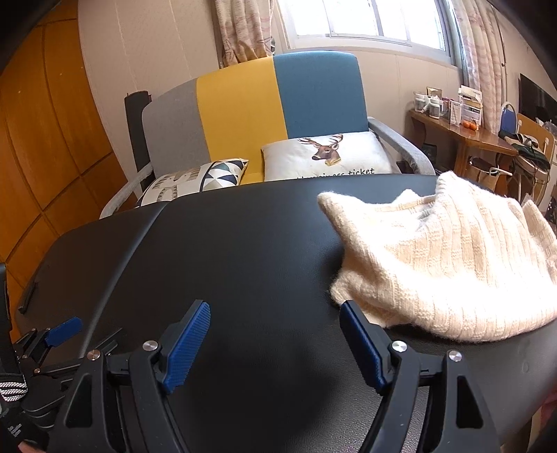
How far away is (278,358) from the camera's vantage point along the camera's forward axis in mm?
205

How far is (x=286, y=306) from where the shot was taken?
25.2cm

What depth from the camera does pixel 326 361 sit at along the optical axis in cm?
19.2

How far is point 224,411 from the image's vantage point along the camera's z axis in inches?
6.53

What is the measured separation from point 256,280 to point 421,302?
0.681 ft

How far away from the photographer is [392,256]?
193mm

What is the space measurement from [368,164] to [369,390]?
70.7 centimetres

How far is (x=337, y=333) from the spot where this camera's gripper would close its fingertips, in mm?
125

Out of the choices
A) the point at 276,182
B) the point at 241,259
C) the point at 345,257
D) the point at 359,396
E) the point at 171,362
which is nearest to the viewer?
the point at 171,362

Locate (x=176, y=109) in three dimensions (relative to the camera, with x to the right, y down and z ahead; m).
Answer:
(-0.504, -0.672, 0.848)

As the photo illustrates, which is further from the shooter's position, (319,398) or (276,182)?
(276,182)

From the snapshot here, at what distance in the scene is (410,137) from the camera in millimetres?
1044

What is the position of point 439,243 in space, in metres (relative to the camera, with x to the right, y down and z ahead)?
(0.197, 0.001, 0.202)

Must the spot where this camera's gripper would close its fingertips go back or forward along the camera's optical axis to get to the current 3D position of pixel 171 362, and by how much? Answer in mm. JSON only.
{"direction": "back", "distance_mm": 63}

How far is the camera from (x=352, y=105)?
2.516 feet

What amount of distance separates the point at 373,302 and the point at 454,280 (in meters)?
0.122

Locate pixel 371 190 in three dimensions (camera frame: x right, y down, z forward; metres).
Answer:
(0.198, -0.106, 0.401)

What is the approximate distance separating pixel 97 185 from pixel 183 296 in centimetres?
143.6

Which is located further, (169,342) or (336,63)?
(336,63)

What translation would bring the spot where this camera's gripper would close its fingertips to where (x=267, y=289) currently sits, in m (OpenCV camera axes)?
(-0.011, 0.025, 0.146)

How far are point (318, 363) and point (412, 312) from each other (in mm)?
107

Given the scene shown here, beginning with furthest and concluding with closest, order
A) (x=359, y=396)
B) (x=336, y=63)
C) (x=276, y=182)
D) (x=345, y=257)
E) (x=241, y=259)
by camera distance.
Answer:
(x=336, y=63) → (x=276, y=182) → (x=241, y=259) → (x=345, y=257) → (x=359, y=396)

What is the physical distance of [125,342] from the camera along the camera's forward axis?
0.240m

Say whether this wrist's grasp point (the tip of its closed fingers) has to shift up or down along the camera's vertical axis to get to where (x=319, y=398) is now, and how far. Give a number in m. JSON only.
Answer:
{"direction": "down", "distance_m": 0.116}

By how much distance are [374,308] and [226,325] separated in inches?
6.77

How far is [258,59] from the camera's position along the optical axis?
0.713m

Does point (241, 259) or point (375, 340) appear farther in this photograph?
point (241, 259)
